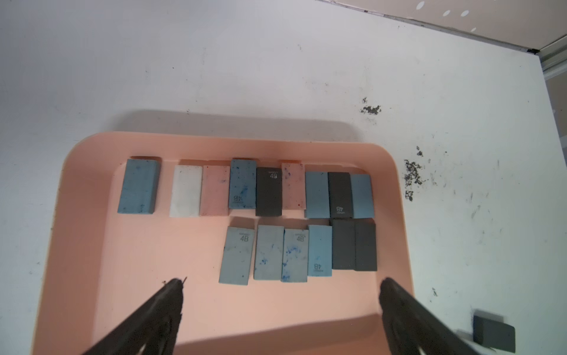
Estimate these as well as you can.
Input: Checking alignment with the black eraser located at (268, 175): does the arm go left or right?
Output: Left, judging by the image.
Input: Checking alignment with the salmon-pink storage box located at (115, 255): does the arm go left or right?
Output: Left, judging by the image.
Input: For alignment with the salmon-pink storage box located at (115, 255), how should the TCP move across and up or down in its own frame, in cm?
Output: Move the gripper 14.1 centimetres to the left and 4.3 centimetres down.
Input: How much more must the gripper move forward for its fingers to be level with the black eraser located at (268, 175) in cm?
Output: 11.4 centimetres or so.
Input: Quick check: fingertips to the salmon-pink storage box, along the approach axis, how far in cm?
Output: About 5.8 centimetres, forward only.
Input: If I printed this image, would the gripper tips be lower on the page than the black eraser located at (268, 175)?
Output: Yes.
